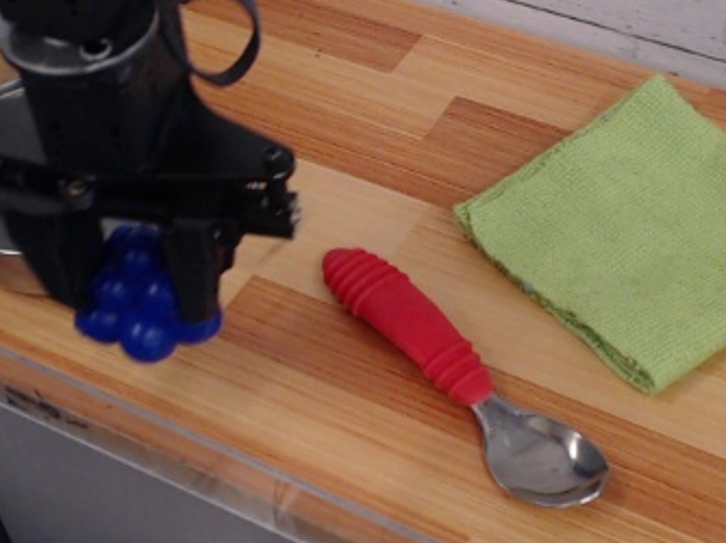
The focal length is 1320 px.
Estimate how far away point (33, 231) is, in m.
0.38
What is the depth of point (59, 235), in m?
0.39
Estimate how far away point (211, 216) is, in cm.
36.5
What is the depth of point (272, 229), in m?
0.37
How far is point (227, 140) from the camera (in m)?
0.36
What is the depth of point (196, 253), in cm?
37.2
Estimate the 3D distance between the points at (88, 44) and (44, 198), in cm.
7.0
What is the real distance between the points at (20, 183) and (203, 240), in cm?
5.5
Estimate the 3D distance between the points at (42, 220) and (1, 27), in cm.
6.6
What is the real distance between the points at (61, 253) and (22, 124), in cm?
4.2
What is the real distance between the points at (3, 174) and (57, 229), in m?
0.02
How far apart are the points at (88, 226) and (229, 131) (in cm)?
7.0
